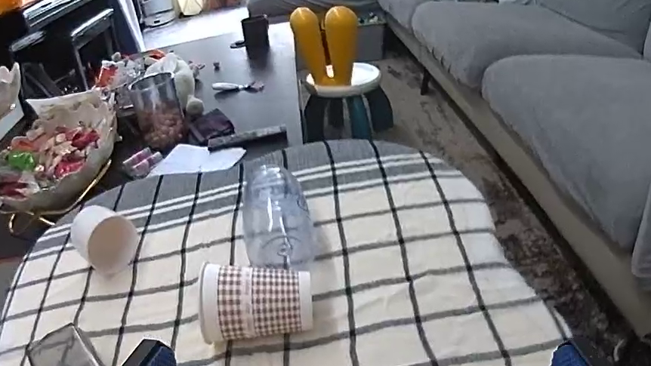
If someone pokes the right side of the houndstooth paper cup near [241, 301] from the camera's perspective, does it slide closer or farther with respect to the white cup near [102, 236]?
Closer

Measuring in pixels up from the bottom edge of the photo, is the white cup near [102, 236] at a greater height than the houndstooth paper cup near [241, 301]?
Yes

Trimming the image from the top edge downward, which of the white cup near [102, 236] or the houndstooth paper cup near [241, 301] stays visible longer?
The houndstooth paper cup

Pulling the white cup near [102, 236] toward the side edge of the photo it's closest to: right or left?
Left

